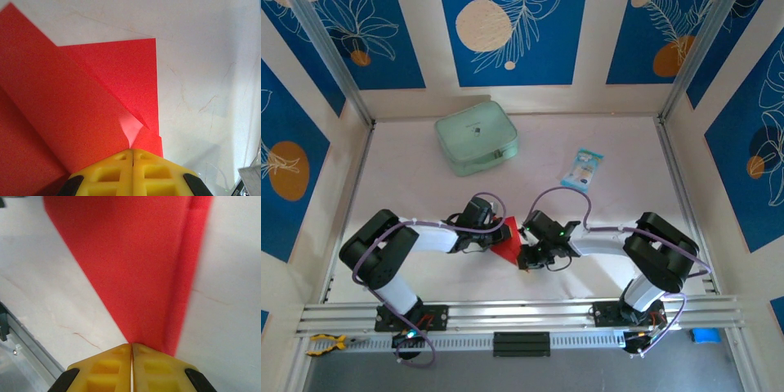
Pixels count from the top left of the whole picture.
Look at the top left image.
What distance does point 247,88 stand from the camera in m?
0.269

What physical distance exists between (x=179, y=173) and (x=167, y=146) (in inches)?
2.38

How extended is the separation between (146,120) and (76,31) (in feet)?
0.200

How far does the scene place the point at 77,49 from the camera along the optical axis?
62 mm

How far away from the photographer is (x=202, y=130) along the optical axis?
0.166 meters

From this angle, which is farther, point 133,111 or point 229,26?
point 229,26

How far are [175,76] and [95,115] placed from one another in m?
0.067

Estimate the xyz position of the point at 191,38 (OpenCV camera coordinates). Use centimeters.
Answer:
(4.4, -4.4, 11.8)

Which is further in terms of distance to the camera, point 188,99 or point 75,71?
point 188,99

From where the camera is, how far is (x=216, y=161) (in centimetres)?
22.3

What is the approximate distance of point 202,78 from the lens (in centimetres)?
14.2

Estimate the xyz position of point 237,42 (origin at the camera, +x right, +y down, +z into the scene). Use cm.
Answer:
(12.7, -6.6, 18.9)

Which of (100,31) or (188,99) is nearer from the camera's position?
(100,31)

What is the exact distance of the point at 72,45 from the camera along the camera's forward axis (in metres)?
0.061

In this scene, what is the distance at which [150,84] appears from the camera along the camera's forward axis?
95 millimetres

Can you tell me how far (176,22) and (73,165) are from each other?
10.0cm

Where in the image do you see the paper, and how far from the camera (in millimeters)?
(81, 102), 65 millimeters

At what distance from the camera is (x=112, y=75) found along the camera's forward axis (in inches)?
2.95
